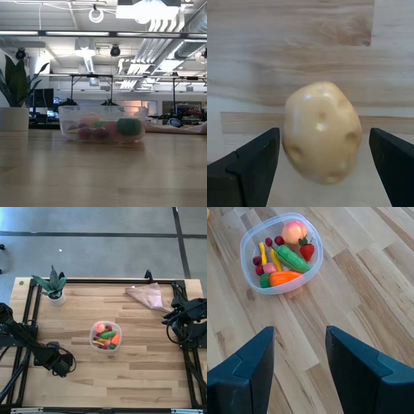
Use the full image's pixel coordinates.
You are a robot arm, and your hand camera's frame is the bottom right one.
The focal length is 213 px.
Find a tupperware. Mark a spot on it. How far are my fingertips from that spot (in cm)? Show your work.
Where the fingertips would meet: at (303, 335), depth: about 10.9 cm
Tupperware: at (282, 252), depth: about 45.4 cm
Ahead = object depth - fingertip depth = 45.4 - 10.9 = 34.5 cm
Right of the fingertips: about -1.1 cm
Down from the fingertips: about -11.9 cm
Distance = sqrt(ahead^2 + right^2 + down^2) = sqrt(34.5^2 + (-1.1)^2 + (-11.9)^2) = 36.5 cm
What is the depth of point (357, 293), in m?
0.426
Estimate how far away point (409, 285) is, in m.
0.404
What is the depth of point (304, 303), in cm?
45.0
